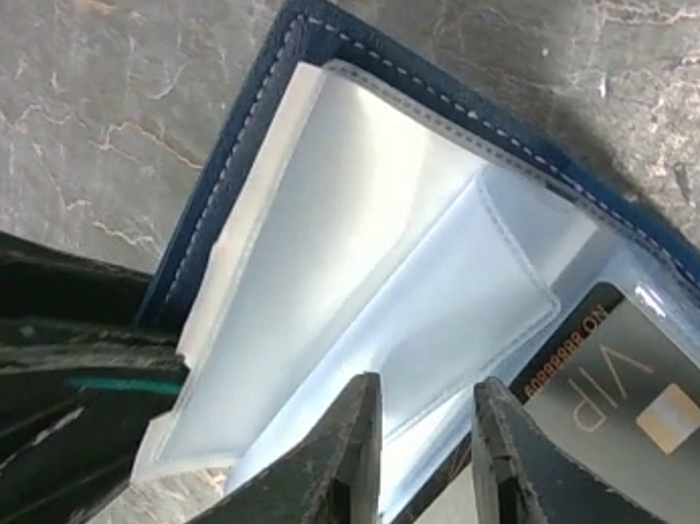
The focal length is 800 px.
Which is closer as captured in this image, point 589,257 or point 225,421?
point 589,257

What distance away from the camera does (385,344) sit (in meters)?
0.157

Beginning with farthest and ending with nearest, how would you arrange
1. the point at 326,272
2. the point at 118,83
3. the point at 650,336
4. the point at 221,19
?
the point at 118,83 → the point at 221,19 → the point at 326,272 → the point at 650,336

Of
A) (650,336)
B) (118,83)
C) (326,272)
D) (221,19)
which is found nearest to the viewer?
(650,336)

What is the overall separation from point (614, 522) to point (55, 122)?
0.798 feet

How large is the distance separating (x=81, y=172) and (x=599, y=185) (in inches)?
7.08

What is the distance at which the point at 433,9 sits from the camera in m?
0.172

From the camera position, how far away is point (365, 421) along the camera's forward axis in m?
0.123

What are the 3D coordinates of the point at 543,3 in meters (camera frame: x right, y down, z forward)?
(0.038, -0.051, 0.155)

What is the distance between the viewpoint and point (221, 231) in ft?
0.490

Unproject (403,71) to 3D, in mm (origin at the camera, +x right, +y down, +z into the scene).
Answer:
(10, -34, 144)

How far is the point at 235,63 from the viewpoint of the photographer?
0.215 metres

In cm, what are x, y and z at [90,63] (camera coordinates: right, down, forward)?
(-8.0, -6.1, 25.7)

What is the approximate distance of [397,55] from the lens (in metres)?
0.144

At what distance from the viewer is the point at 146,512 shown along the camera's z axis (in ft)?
0.899

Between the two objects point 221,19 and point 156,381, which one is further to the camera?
point 221,19

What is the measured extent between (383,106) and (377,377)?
2.04 inches

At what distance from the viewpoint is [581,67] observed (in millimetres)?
152

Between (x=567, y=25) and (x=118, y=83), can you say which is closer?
(x=567, y=25)

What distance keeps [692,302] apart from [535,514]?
72 millimetres

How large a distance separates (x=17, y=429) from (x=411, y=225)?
0.080 m

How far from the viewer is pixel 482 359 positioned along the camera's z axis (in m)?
0.151

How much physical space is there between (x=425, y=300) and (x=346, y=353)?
0.86 inches
